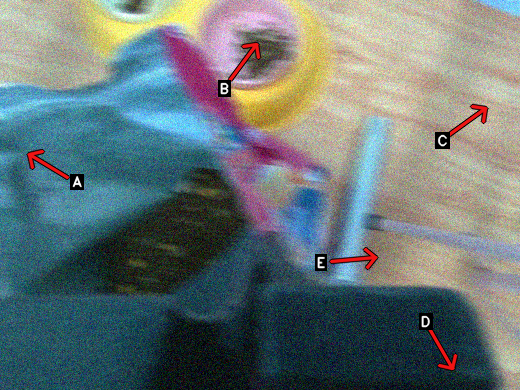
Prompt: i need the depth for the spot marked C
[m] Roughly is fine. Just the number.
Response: 0.45

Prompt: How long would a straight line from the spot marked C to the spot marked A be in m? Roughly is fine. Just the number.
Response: 0.50

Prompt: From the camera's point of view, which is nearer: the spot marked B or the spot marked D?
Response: spot marked D

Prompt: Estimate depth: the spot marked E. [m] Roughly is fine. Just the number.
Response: 0.43

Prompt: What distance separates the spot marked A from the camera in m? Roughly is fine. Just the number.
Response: 0.21

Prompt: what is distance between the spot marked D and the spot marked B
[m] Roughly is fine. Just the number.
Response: 0.46

